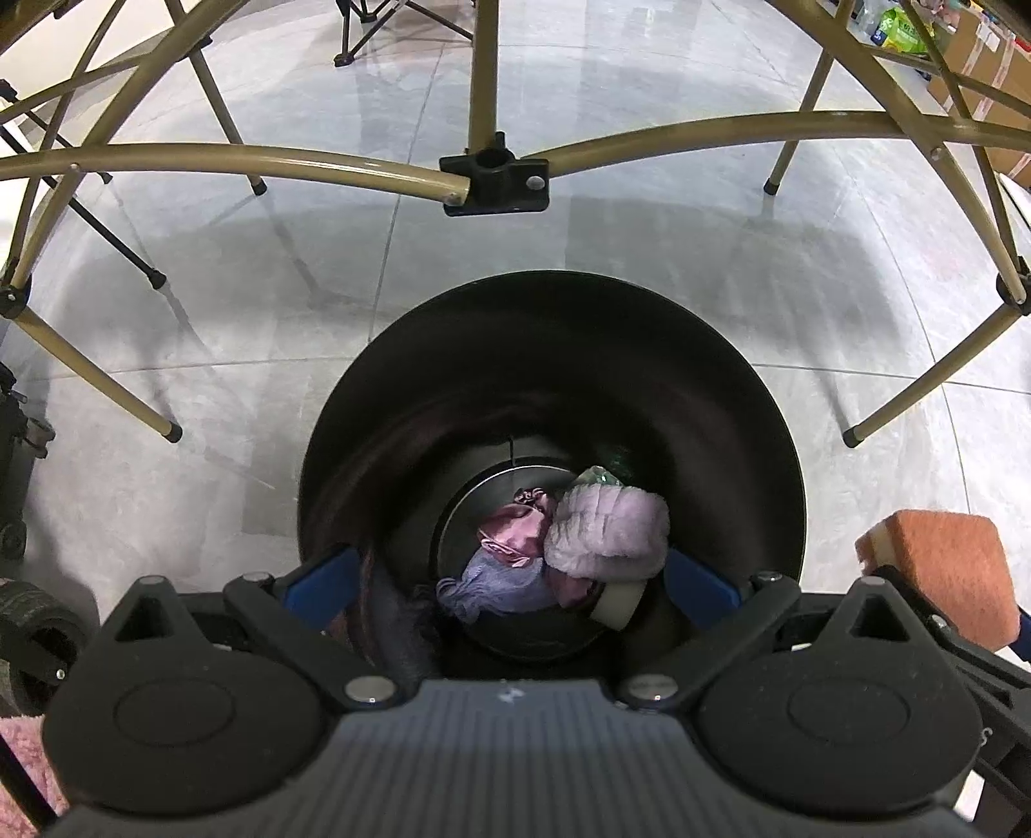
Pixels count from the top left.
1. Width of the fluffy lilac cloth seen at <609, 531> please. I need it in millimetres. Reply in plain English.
Side to side, the width of the fluffy lilac cloth seen at <609, 531> is about 87 mm.
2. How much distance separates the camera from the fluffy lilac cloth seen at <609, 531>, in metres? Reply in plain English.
The fluffy lilac cloth seen at <609, 531> appears at a camera distance of 0.332 m.
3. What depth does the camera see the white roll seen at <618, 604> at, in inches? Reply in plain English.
From where the picture was taken, the white roll seen at <618, 604> is about 14.3 in away.
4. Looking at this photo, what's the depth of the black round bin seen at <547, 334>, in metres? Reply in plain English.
The estimated depth of the black round bin seen at <547, 334> from the camera is 0.254 m.
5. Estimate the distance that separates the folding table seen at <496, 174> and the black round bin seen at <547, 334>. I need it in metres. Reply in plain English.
Taking depth into account, the folding table seen at <496, 174> and the black round bin seen at <547, 334> are 0.094 m apart.
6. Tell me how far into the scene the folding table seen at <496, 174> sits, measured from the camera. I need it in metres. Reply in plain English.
From the lens, the folding table seen at <496, 174> is about 0.185 m away.
